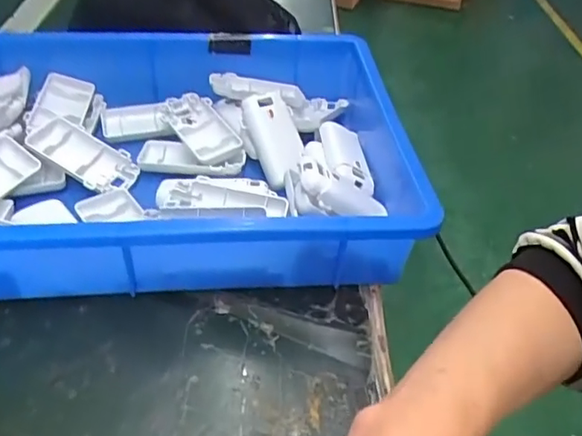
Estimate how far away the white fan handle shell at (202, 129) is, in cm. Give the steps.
Endpoints: (173, 97), (223, 161)
Real size ≈ 7.9 cm
Size in pixels = √((223 − 173)² + (161 − 97)²) = 81 px
Focal length ≈ 560 px
Distance = focal length × real size ÷ size in pixels = 560 × 7.9 ÷ 81 = 54.6 cm
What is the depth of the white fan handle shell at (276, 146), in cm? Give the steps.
Endpoints: (246, 98), (283, 187)
Real size ≈ 9.0 cm
Size in pixels = √((283 − 246)² + (187 − 98)²) = 96 px
Distance = focal length × real size ÷ size in pixels = 560 × 9.0 ÷ 96 = 52.5 cm
